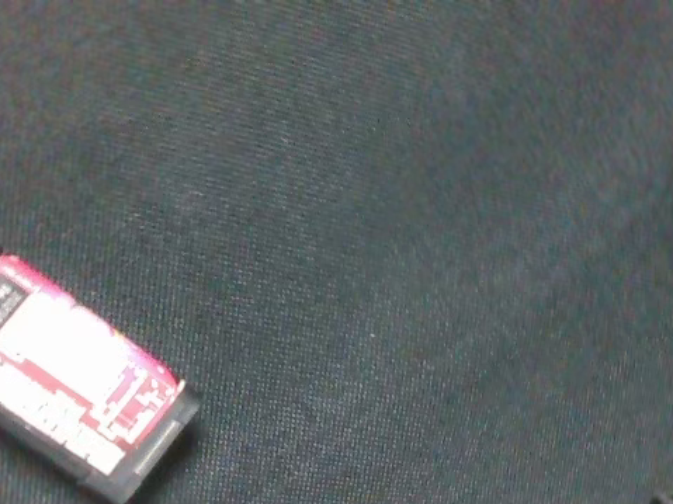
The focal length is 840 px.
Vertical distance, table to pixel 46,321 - 0.04 metres.
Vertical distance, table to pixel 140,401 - 0.04 metres.
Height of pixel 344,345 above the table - 0.00 metres.
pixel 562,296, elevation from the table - 0.00 metres.
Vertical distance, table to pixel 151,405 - 0.04 metres.
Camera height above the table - 0.29 metres.
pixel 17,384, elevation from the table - 0.04 metres.
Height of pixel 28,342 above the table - 0.04 metres.
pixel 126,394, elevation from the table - 0.04 metres.
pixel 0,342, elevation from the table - 0.04 metres.
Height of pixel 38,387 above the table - 0.04 metres.
